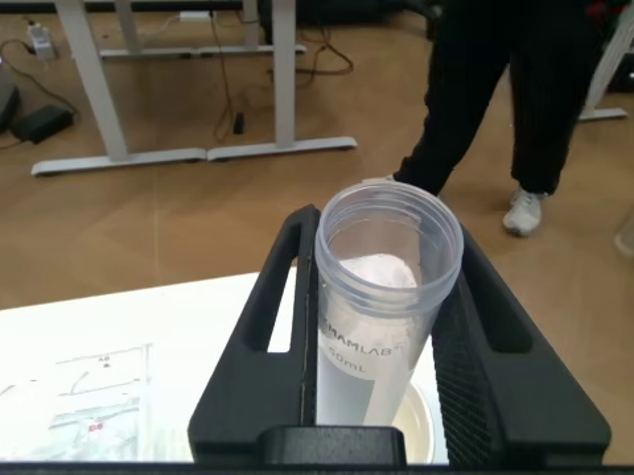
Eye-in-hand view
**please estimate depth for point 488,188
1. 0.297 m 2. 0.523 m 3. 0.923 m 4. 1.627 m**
4

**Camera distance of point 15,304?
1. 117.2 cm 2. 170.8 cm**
1

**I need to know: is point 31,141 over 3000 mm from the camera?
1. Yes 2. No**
2

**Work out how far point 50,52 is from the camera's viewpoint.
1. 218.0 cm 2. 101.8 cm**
1

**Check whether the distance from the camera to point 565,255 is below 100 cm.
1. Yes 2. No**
2

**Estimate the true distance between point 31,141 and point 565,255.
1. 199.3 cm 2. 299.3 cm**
1

